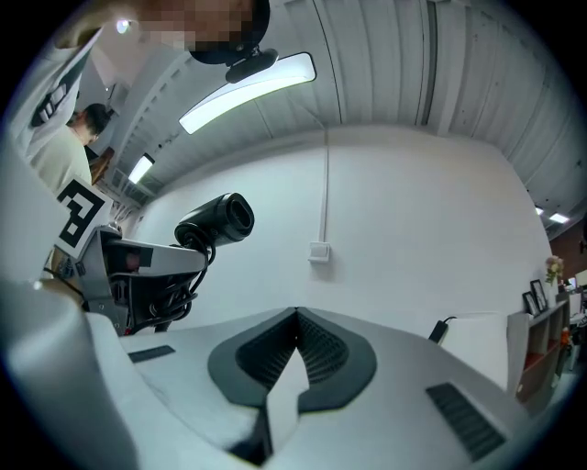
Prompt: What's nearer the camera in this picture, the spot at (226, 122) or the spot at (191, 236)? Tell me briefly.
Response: Closer: the spot at (191, 236)

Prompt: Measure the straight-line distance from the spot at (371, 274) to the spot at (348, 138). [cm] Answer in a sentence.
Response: The distance is about 110.2 centimeters.

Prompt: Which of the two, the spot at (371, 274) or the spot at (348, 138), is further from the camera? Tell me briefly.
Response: Farther: the spot at (348, 138)

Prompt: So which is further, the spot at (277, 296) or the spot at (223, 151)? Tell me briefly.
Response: the spot at (223, 151)

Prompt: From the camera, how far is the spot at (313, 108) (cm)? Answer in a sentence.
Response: Its depth is about 107.8 centimeters.

